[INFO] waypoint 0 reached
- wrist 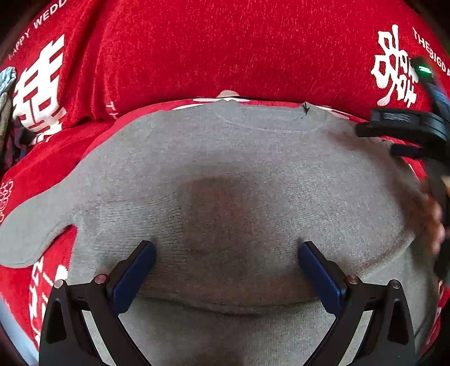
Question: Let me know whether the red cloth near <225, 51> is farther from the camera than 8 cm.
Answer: yes

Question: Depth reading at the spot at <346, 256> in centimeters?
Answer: 10.5

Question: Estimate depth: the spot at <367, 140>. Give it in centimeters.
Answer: 18.5

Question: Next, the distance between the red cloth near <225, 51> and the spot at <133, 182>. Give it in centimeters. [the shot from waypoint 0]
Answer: 21.6

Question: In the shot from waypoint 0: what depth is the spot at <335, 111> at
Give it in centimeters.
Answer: 26.9

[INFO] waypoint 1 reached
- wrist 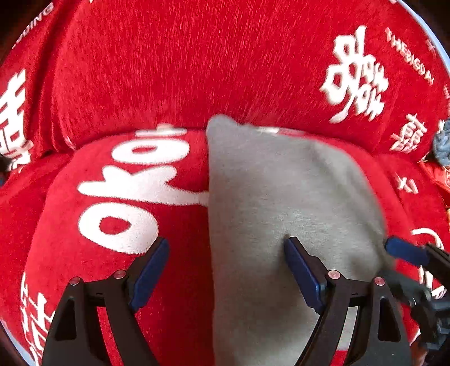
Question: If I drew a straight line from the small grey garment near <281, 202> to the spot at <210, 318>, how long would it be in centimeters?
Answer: 11.8

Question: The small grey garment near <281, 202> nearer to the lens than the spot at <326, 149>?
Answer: yes

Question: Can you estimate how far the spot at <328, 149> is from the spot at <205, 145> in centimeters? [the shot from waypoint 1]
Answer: 18.0

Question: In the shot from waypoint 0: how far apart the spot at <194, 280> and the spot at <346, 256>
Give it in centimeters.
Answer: 11.6

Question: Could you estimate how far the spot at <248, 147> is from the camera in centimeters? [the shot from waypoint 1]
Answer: 19.8

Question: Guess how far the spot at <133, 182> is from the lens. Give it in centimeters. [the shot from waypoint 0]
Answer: 14.8

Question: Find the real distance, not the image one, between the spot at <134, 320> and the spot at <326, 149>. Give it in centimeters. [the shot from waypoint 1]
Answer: 25.8

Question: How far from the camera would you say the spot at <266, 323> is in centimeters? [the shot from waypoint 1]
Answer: 8.6

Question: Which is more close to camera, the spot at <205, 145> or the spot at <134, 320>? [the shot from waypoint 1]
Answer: spot at <134, 320>

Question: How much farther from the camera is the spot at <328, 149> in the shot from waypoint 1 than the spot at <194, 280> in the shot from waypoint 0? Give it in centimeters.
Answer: 10.6

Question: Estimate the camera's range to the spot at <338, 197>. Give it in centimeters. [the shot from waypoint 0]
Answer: 13.6

